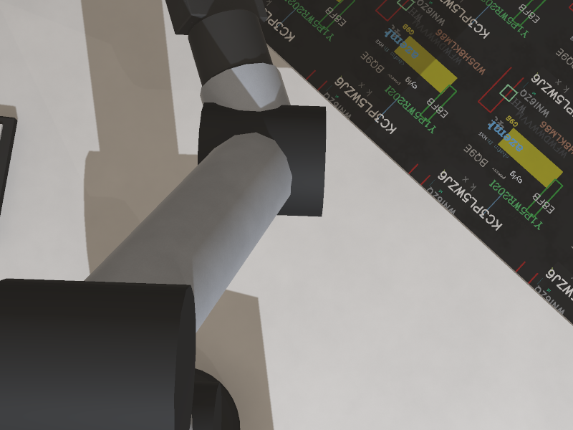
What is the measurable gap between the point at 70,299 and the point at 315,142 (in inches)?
11.38

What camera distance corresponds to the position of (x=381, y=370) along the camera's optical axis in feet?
2.774

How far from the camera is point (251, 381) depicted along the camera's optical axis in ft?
2.768

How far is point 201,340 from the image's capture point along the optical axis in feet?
2.792

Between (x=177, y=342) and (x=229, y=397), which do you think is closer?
(x=177, y=342)

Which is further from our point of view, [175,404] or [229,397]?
[229,397]

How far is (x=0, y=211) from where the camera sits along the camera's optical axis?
0.871m

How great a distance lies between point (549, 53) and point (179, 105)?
3.529 ft

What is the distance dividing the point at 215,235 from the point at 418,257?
14.52 inches

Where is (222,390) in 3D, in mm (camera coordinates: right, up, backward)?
(-59, -163, -809)

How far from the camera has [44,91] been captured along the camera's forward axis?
89.9 cm

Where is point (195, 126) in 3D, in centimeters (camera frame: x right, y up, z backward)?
(-9.2, 9.0, -89.2)

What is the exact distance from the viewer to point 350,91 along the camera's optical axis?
1.726 meters

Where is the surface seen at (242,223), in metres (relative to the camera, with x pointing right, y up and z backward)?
(-0.029, -0.005, -0.576)

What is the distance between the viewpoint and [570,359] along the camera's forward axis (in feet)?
2.782

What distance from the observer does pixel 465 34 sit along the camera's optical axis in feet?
5.737

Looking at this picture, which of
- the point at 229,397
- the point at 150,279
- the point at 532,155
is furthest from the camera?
the point at 532,155

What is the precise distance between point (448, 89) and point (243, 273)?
3.230ft

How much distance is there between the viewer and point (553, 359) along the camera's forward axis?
2.782ft

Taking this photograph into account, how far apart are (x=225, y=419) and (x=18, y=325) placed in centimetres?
41.2

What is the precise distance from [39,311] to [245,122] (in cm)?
29.4

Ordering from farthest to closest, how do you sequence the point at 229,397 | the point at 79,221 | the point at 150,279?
the point at 79,221 → the point at 229,397 → the point at 150,279

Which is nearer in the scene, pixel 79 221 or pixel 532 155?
pixel 79 221
